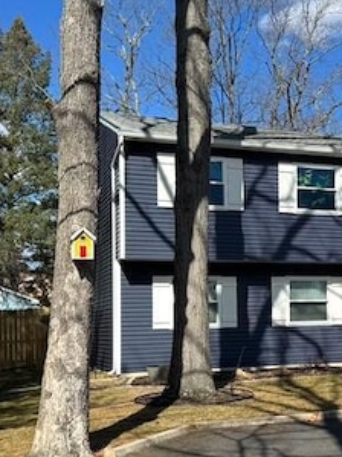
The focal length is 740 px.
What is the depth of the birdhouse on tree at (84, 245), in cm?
776.6
